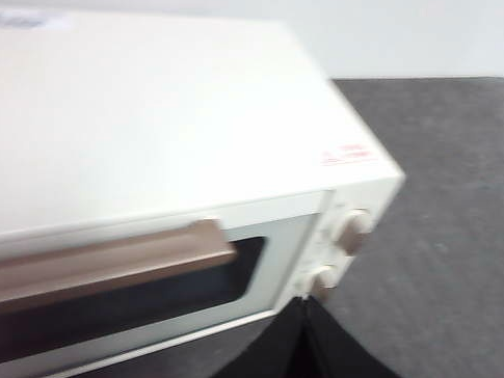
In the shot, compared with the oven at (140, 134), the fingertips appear lower.
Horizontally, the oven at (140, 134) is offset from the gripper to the left.
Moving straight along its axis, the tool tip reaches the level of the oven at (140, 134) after 19 centimetres.
